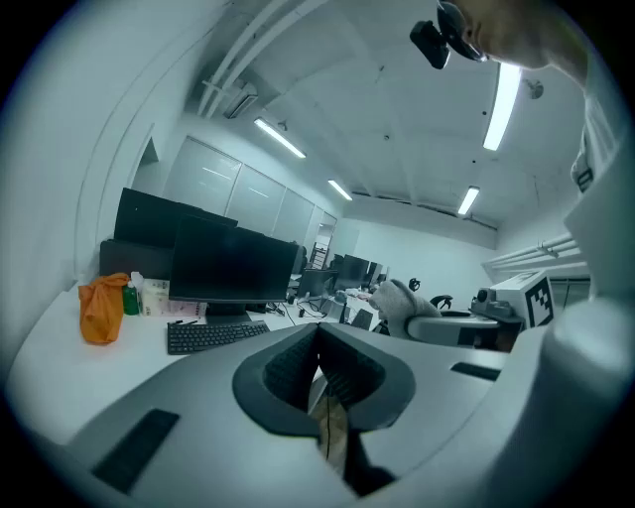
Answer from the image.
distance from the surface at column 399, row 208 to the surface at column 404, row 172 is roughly 1.606 meters
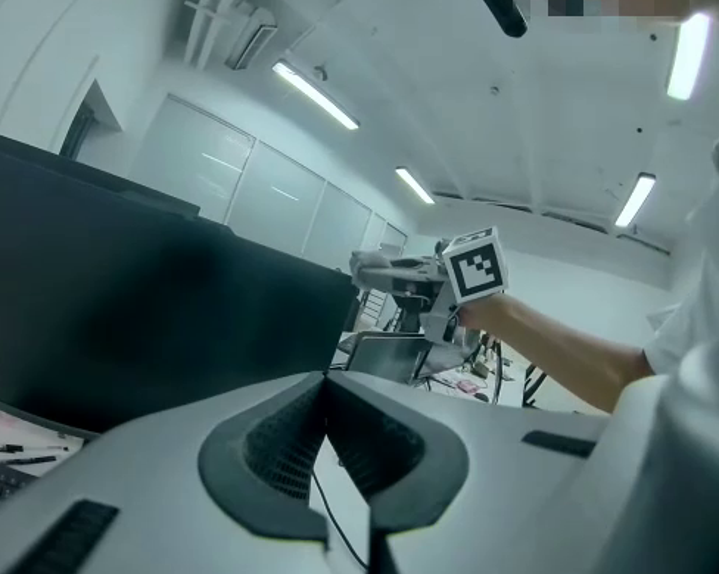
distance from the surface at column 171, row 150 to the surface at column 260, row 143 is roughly 1.069 meters
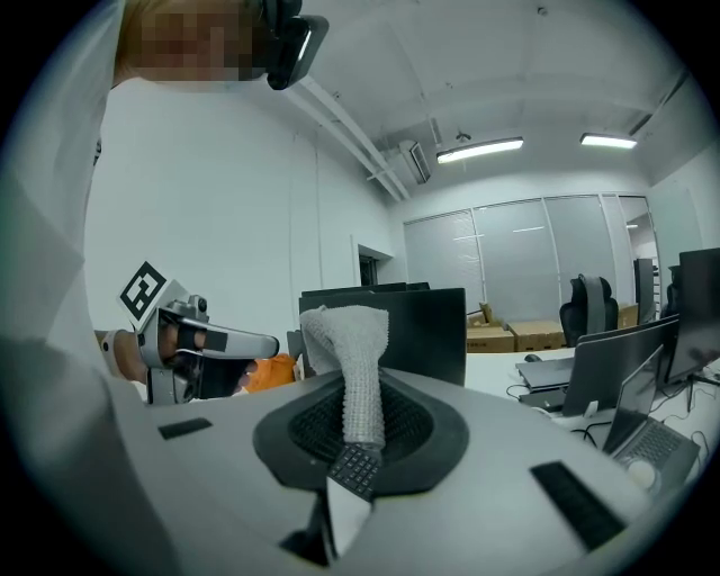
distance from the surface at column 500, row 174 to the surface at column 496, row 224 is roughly 0.892 meters
